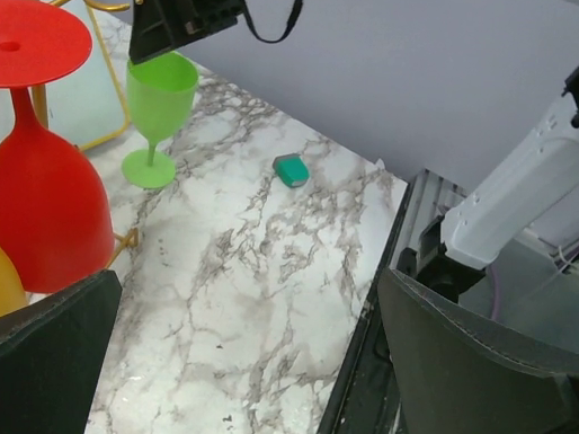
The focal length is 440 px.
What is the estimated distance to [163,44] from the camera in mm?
402

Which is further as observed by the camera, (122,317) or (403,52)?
(403,52)

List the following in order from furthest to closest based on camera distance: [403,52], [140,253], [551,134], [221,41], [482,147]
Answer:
[221,41], [482,147], [403,52], [140,253], [551,134]

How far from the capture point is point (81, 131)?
0.571m

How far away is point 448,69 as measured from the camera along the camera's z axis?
0.712 m

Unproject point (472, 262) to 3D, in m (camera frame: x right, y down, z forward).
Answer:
(0.203, 0.050, 0.499)

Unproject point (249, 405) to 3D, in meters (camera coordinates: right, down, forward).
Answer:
(-0.043, 0.204, 0.471)

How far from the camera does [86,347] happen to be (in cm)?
11.9

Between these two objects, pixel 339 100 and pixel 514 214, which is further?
pixel 339 100

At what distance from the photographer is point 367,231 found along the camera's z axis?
27.48 inches

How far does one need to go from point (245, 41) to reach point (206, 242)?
42.2 centimetres

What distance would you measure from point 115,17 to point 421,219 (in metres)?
0.697

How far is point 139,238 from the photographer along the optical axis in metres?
0.550

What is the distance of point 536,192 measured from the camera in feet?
1.392

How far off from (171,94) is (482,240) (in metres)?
0.375

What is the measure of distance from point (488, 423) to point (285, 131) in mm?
729

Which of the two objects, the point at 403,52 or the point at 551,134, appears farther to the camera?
the point at 403,52

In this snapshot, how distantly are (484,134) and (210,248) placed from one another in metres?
0.504

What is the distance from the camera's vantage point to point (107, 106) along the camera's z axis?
23.45 inches

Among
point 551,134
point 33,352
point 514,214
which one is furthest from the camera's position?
point 514,214

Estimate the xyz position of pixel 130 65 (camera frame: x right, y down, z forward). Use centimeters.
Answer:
(-18.2, -17.2, 49.5)

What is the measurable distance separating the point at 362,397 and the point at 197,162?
1.305 ft

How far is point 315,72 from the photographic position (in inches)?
31.35
